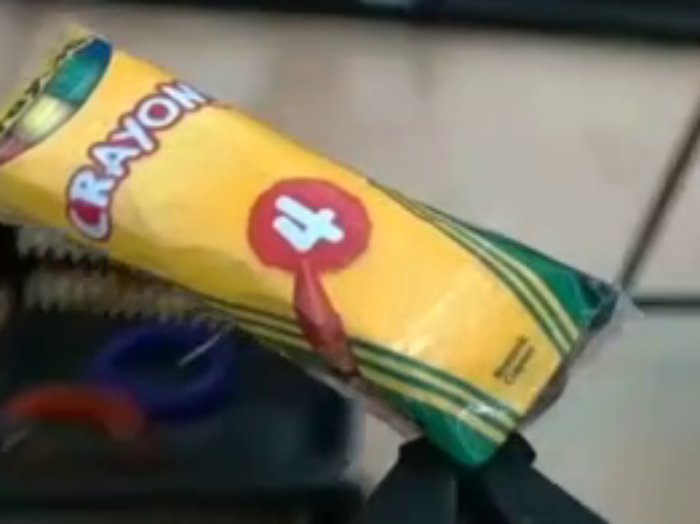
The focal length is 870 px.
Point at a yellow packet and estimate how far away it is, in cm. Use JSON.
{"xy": [428, 311], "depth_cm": 10.1}
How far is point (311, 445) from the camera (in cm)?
32.9
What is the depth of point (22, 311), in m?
0.35
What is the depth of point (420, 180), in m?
0.47
